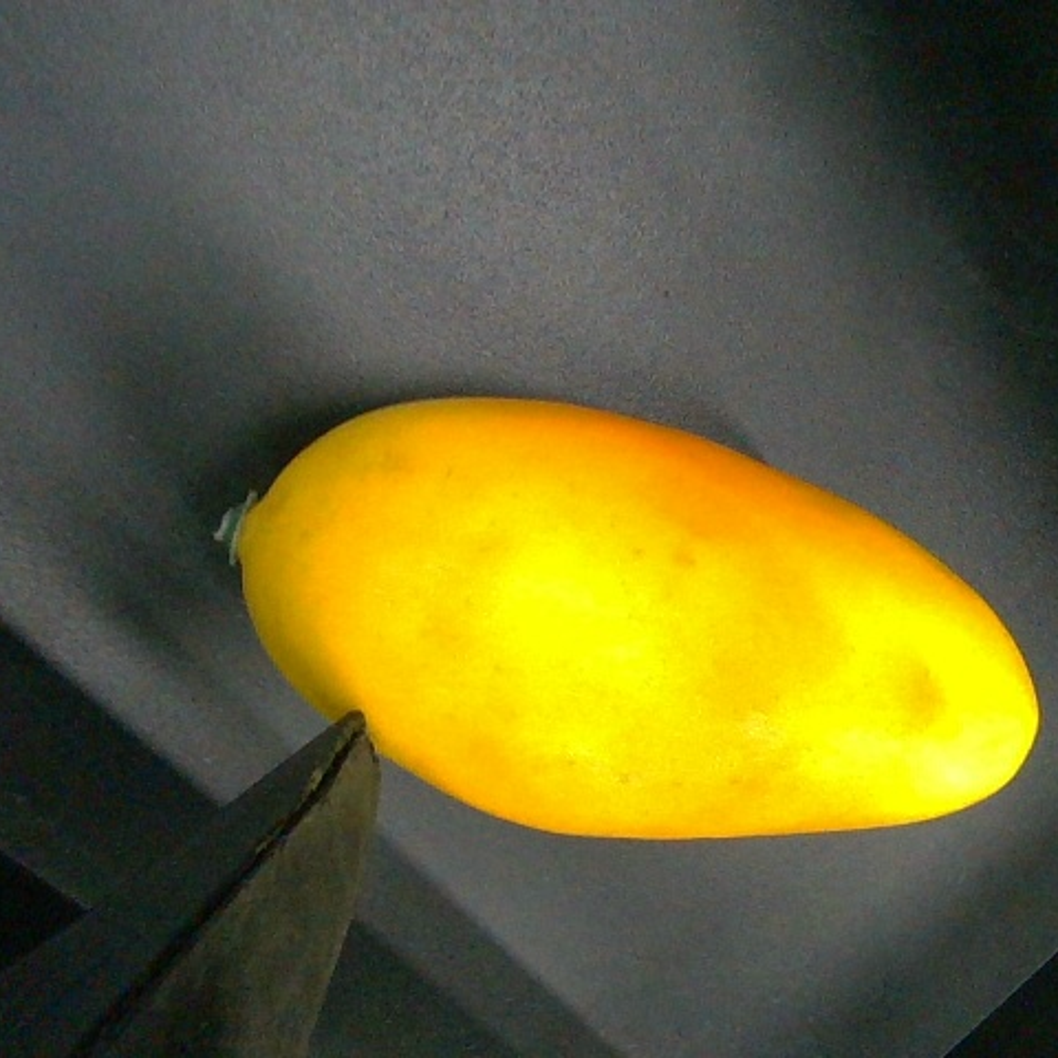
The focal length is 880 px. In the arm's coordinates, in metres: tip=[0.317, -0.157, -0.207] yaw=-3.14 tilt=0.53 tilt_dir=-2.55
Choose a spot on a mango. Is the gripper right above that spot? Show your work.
Mango: pixel (635, 622)
Where the gripper would land: (703, 725)
Offset right in the picture ≈ -0.006 m
Offset up in the picture ≈ 0.012 m
Picture right, in the arm's axes = (cos(yaw), sin(yaw)) = (cos(-3.14), sin(-3.14)) = (-1.000, -0.002)
Picture up, in the arm's axes = (-sin(yaw), cos(yaw)) = (0.002, -1.000)
Move = offset right × picture right + offset up × picture up = -0.006 × (-1.000, -0.002) + 0.012 × (0.002, -1.000) = (0.006, -0.012) m
Target = tip + move = (0.317, -0.157) + (0.006, -0.012) = (0.323, -0.169) m
Length of the move = √(0.006² + (-0.012)²) = 0.013 m
Lined up (within 0.02 m)? 0.013 < 0.02, so yes
